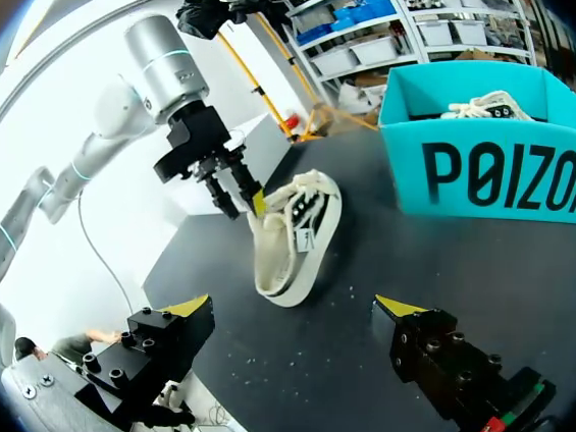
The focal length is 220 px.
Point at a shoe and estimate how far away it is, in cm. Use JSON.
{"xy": [291, 243], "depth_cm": 30.3}
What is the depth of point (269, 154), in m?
0.614
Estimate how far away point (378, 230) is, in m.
0.317
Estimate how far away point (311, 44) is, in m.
1.626
